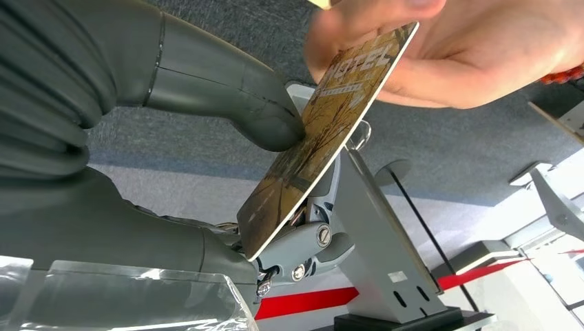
(1) Estimate the distance between the camera and the spot at (565, 214). In feet, please. Just the number.
Solution: 9.0
(2) What distance is the spot at (565, 89) from the camera at? In feet, please. Just the number.
Solution: 6.8
(3) Now find how far the spot at (565, 214) is from the spot at (565, 89). In feet, please. Just the number.
Solution: 4.4
